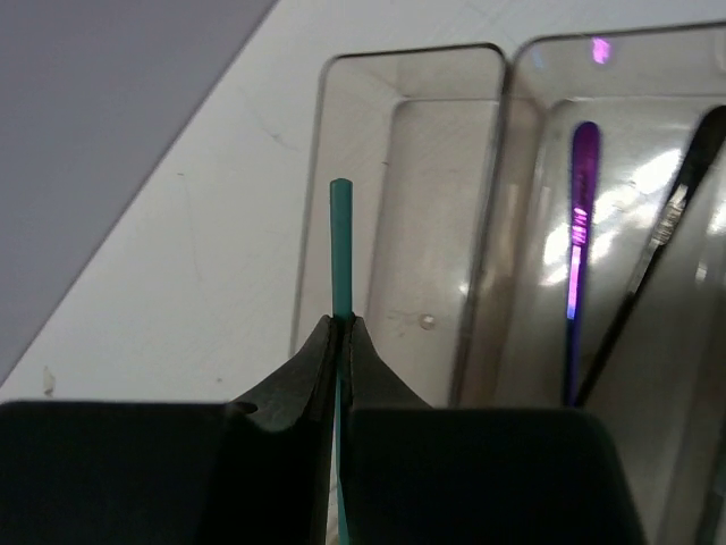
Operator: what is distance of the purple utensil located at <581, 227> to the camera
Answer in cm. Leave out the unit.
Robot: 19.0
Operator: What is the distance between the camera and pixel <72, 82> in cm? Leave out the unit.
Robot: 25.9
Operator: Pixel <418, 480> is how far from the camera in cm? Leave out the unit.
Robot: 3.0
Operator: What is the true 3D distance from pixel <418, 480> to the purple utensil located at <581, 227> in cm? Leave out the unit.
Robot: 18.7
Operator: Find the depth of pixel <342, 353>. Answer in cm. Leave out the unit.
Robot: 11.2
